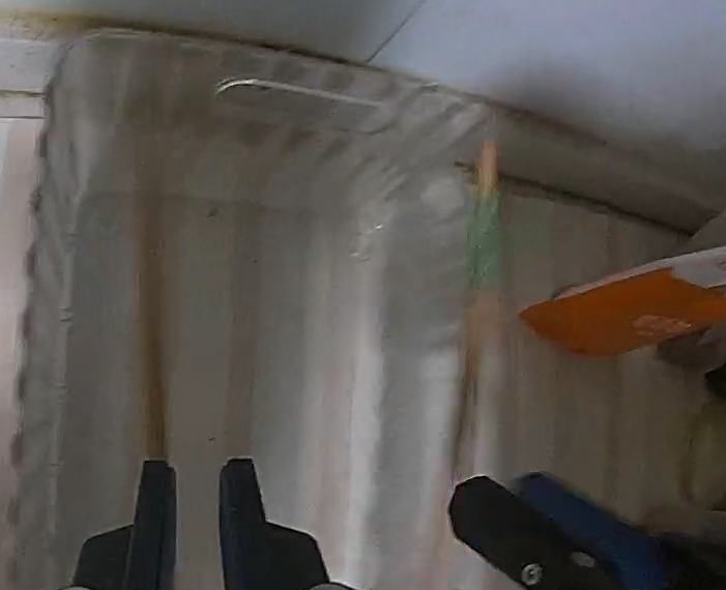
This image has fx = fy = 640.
distant one of the spot at (176,2), the spot at (262,409): the spot at (262,409)
measured distance the spot at (207,106) to the spot at (4,291): 12 cm
the spot at (176,2)–the spot at (435,218) distance: 16 cm
viewer distance to the spot at (413,153): 31 cm
the spot at (207,106) depth (from camera): 26 cm
measured depth of the spot at (435,218): 32 cm
the spot at (4,291) z-depth: 22 cm
the spot at (151,289) depth value: 25 cm
